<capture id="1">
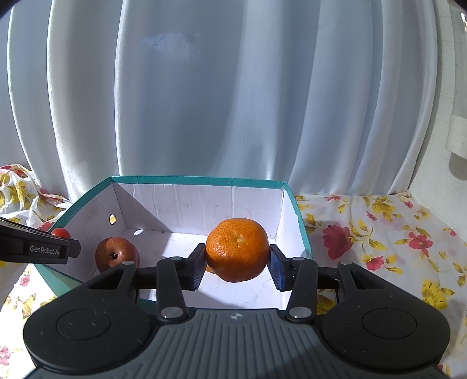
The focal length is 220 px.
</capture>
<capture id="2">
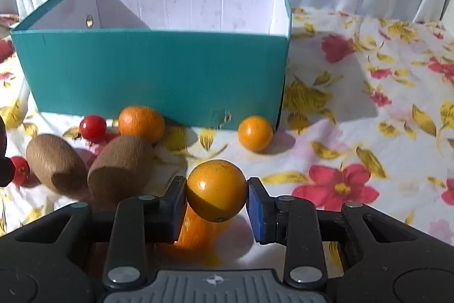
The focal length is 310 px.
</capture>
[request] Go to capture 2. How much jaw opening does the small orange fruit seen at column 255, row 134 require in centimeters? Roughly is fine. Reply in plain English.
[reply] Somewhere near 3 cm.
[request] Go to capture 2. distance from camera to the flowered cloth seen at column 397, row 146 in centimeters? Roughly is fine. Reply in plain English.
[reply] I'd say 29 cm.
